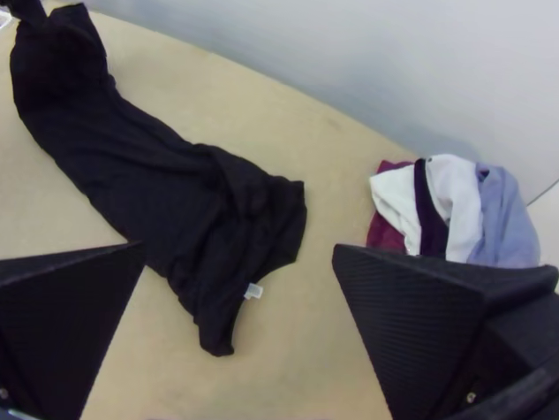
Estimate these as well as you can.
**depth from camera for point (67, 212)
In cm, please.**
34.8 centimetres from the camera.

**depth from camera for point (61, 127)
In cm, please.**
38.9 centimetres from the camera.

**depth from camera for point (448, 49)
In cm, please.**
47.0 centimetres from the camera.

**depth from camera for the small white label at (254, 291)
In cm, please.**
38.0 centimetres from the camera.

